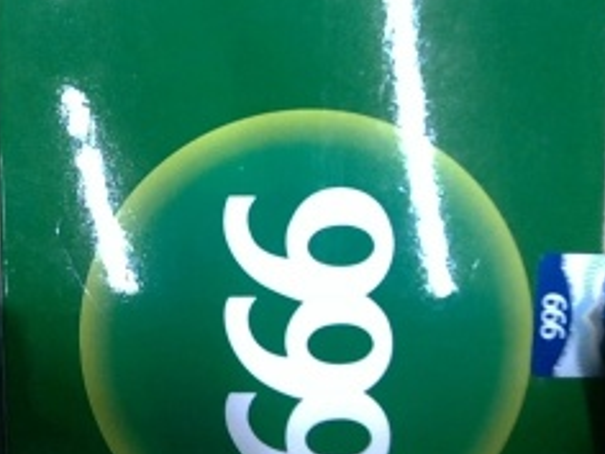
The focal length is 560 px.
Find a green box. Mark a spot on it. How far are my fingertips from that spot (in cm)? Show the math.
Where the fingertips would meet: pixel (276, 247), depth: about 11.2 cm
Green box: pixel (303, 144), depth: about 6.8 cm
Forward = object depth - fingertip depth = 6.8 - 11.2 = -4.4 cm
Right of the fingertips: about 0.0 cm
Down from the fingertips: about -1.5 cm
Distance = sqrt(forward^2 + right^2 + down^2) = sqrt((-4.4)^2 + 0.0^2 + (-1.5)^2) = 4.6 cm
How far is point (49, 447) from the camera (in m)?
0.072
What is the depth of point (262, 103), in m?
0.067
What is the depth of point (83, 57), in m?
0.067
